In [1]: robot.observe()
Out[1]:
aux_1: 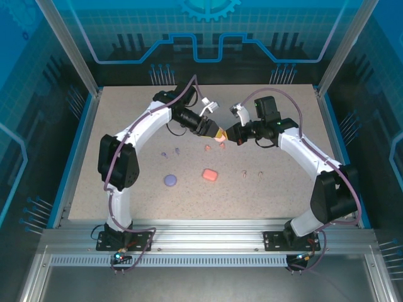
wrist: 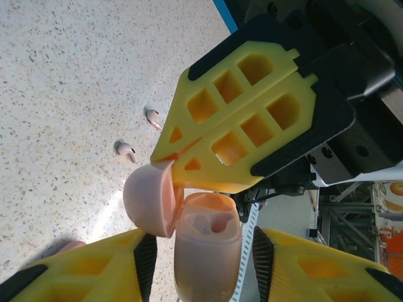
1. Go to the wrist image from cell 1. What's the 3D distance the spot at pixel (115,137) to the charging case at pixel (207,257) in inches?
The real-world distance between the spot at pixel (115,137) and the charging case at pixel (207,257) is approximately 10.1 inches.
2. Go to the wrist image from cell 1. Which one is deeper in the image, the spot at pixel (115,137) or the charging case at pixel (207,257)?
Between the charging case at pixel (207,257) and the spot at pixel (115,137), the one lying at greater depth is the spot at pixel (115,137).
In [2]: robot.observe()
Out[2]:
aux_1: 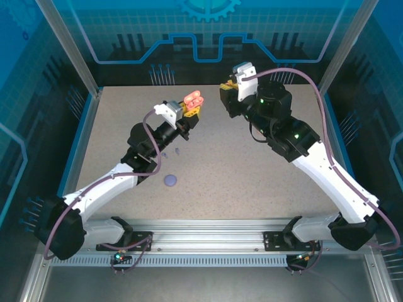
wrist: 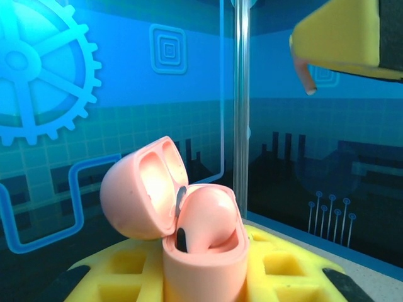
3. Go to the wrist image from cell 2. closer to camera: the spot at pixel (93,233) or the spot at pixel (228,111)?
In the depth comparison of the spot at pixel (93,233) and the spot at pixel (228,111), the closer one is the spot at pixel (93,233).
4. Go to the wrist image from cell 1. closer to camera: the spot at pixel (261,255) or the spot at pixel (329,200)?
Depth-wise, of the spot at pixel (261,255) and the spot at pixel (329,200), the nearer is the spot at pixel (261,255).
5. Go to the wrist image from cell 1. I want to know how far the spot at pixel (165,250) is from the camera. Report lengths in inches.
The distance between the lens and the spot at pixel (165,250) is 13.4 inches.
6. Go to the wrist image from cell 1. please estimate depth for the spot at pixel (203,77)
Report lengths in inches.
By my estimate, the spot at pixel (203,77) is 3.6 inches from the camera.
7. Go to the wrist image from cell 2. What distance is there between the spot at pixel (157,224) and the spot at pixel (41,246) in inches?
Measured in 3D, the distance from the spot at pixel (157,224) to the spot at pixel (41,246) is 21.4 inches.
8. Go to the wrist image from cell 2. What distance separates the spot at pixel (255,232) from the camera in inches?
The z-distance from the camera to the spot at pixel (255,232) is 3.2 inches.
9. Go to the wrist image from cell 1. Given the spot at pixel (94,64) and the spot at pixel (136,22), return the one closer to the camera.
For the spot at pixel (94,64) versus the spot at pixel (136,22), closer to the camera is the spot at pixel (94,64).
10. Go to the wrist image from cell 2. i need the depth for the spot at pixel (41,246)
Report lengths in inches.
From where the picture was taken, the spot at pixel (41,246) is about 18.8 inches away.
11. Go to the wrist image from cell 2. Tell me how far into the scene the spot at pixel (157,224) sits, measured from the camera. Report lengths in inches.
Measured from the camera, the spot at pixel (157,224) is 2.4 inches away.
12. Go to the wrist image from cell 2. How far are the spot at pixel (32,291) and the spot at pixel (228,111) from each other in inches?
The straight-line distance between the spot at pixel (32,291) and the spot at pixel (228,111) is 26.8 inches.
